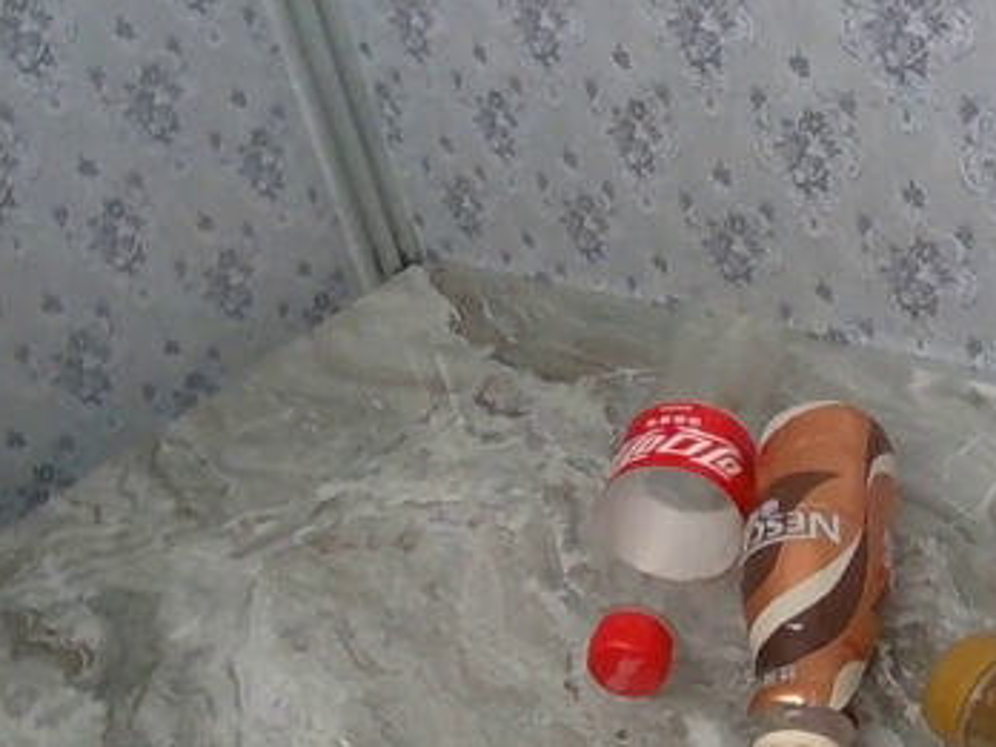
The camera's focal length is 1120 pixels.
- How far should the jaws open to grab the loose red cap at <631, 653>? Reply in plain English.
- 3.1 centimeters
- camera to the loose red cap at <631, 653> distance pls
Reply in plain English.
- 39.5 centimeters from the camera.
- What's the spatial distance between the brown bottle at <811, 562> and the red-label bottle at <682, 490>? Reply in plain English.
- I'd say 7.1 centimeters.
- Guess how far the brown bottle at <811, 562> is from the lens. Reply in plain English.
- Roughly 39.7 centimeters.
